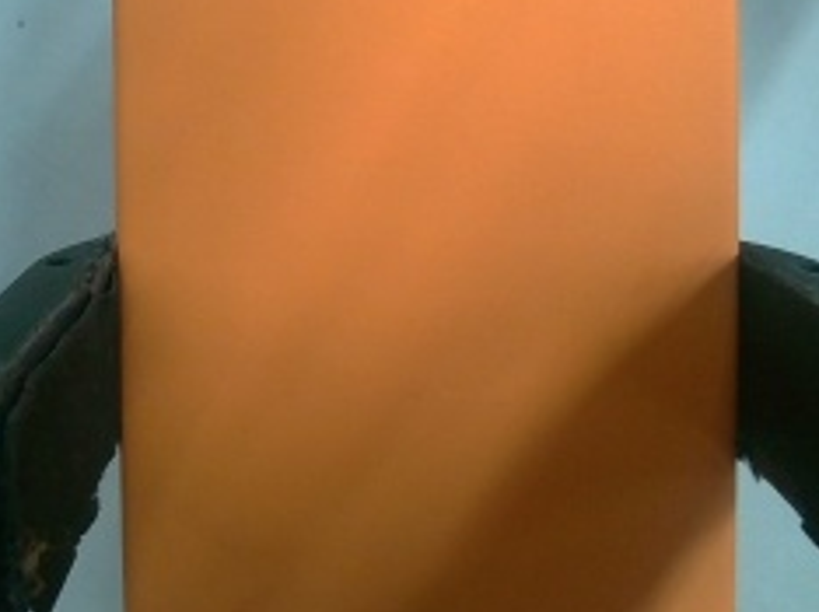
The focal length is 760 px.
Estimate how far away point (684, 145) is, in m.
0.08
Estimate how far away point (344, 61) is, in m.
0.08
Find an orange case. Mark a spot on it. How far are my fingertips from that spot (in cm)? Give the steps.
Where the fingertips would meet: pixel (421, 285), depth ≈ 11.4 cm
Orange case: pixel (425, 50), depth ≈ 7.9 cm
Ahead = object depth - fingertip depth = 7.9 - 11.4 = -3.5 cm
Right of the fingertips ≈ -0.2 cm
Down from the fingertips ≈ -2.7 cm
Distance = √(ahead² + right² + down²) = √((-3.5)² + (-0.2)² + (-2.7)²) = 4.4 cm
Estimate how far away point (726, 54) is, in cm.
8.0
